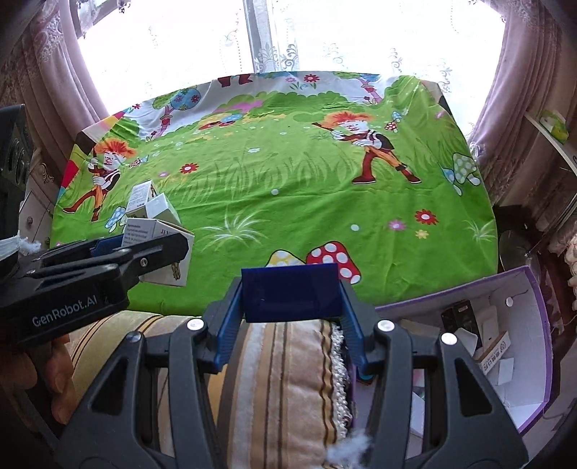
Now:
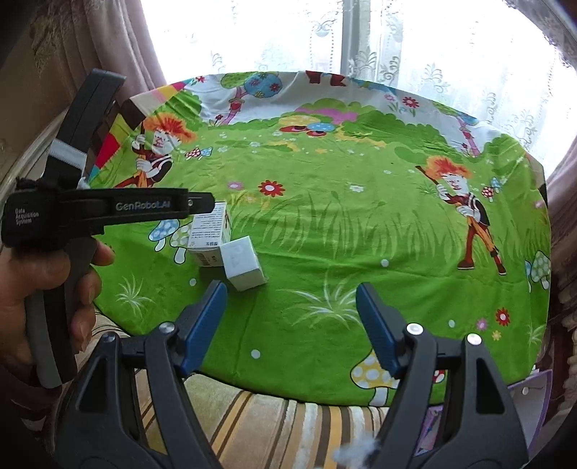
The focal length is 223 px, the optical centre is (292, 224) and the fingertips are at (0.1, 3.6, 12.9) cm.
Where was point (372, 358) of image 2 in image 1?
[270, 265]
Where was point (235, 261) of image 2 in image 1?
[154, 209]
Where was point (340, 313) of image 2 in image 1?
[238, 234]
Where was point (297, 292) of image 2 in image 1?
[204, 227]
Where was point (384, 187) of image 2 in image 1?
[279, 143]
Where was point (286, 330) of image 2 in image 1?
[196, 256]
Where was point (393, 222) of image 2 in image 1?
[285, 164]
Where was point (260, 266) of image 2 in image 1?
[178, 217]
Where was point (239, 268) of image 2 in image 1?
[155, 212]
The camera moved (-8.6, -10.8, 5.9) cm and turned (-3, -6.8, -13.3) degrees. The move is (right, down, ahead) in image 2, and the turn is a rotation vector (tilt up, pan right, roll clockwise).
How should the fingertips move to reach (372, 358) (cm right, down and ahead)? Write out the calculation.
In image 1: (270, 265)
Lens distortion: too large to triangulate
Estimated depth ≈ 18.8 cm
Right of the camera ≈ 8.3 cm
Down from the camera ≈ 13.8 cm
Offset = (right, down, depth) − fingertips = (8.3, 13.8, 18.8) − (0.1, 3.6, 12.9) = (8.2, 10.2, 5.9) cm
Between the fingers? no
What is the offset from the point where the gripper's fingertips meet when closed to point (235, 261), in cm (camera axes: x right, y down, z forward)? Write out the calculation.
In image 1: (154, 209)
Lens distortion: too large to triangulate
Estimated depth ≈ 21.1 cm
Right of the camera = (x − centre x) × depth ÷ focal length = (235 − 292) × 21.1 ÷ 223 = -5.4 cm
Down from the camera = (y − centre y) × depth ÷ focal length = (261 − 224) × 21.1 ÷ 223 = 3.5 cm
Offset = (right, down, depth) − fingertips = (-5.4, 3.5, 21.1) − (0.1, 3.6, 12.9) = (-5.5, -0.1, 8.2) cm
Between the fingers? no
